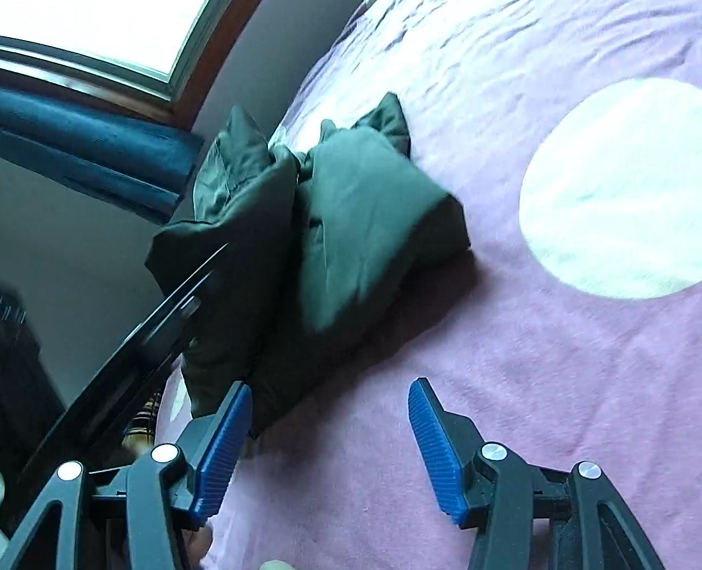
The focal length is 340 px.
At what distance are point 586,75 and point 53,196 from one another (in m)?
1.387

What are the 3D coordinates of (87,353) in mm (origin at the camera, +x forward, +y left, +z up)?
(1043, 1036, -257)

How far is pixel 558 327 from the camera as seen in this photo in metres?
0.111

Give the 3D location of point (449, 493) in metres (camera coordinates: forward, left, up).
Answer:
(0.068, -0.024, -0.049)

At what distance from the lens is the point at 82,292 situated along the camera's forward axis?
1111mm

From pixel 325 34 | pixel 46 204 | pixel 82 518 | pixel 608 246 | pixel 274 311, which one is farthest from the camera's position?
pixel 46 204

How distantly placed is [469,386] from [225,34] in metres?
0.910

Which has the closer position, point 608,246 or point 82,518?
point 82,518

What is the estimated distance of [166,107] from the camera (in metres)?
0.816

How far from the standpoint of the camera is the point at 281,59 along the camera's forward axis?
71.0 centimetres

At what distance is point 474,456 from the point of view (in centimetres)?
7.2

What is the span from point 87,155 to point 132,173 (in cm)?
15.3

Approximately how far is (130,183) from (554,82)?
0.926 m

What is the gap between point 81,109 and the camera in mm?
668

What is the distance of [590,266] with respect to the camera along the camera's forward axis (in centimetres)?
11.1

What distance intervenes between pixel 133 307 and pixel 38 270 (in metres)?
0.485

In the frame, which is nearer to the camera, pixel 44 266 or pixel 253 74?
pixel 253 74

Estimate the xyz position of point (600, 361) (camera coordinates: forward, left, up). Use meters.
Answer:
(0.091, -0.084, -0.024)

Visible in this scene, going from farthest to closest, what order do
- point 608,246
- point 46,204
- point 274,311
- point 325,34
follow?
point 46,204 → point 325,34 → point 274,311 → point 608,246

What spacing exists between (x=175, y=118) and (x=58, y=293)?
0.878 metres

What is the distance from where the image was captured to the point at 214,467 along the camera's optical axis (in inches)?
2.90

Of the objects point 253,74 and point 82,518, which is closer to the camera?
point 82,518

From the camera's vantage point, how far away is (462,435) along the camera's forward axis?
81 mm
